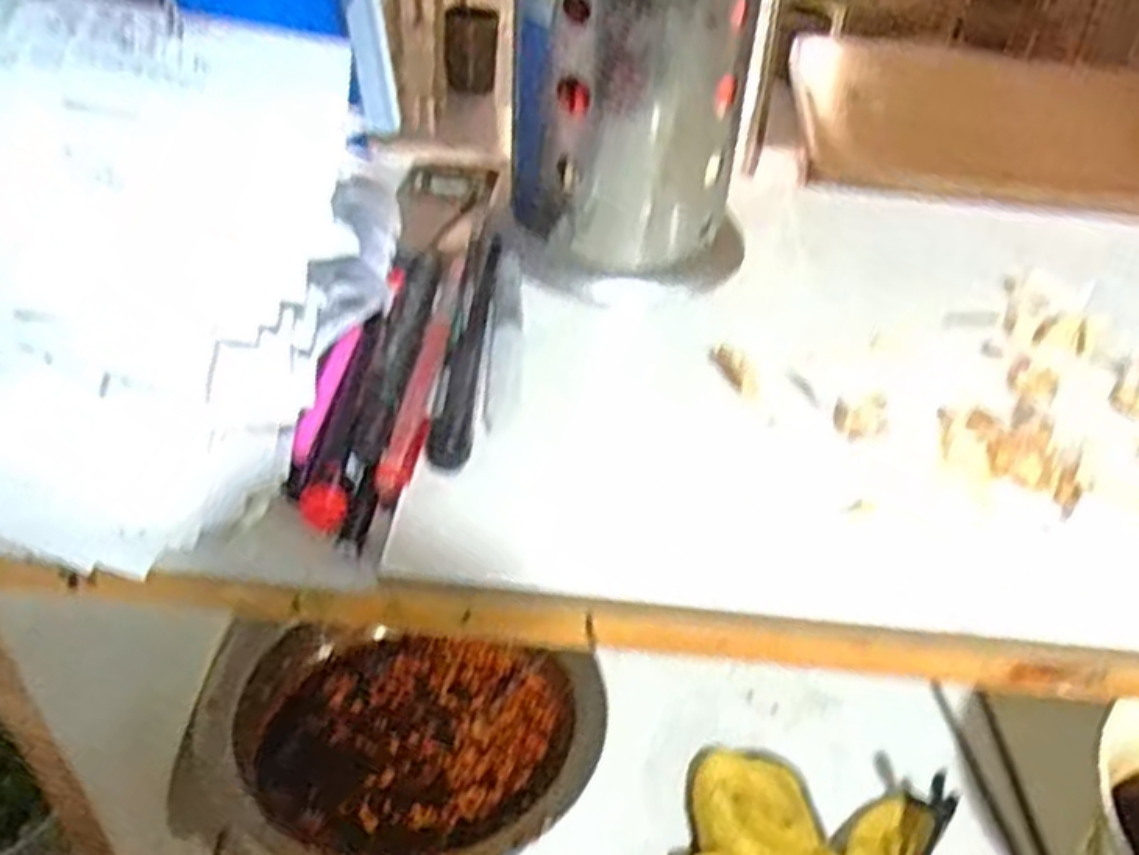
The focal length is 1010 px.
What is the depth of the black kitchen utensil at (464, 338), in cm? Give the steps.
Edge pixels: (495, 234), (443, 471)
Physical span: about 9.6 cm
Span in the image = sqrt((495 - 443)^2 + (471 - 234)^2) = 243 px
Depth = focal length * physical span / span in the image = 1010 * 9.6 / 243 = 39.9 cm
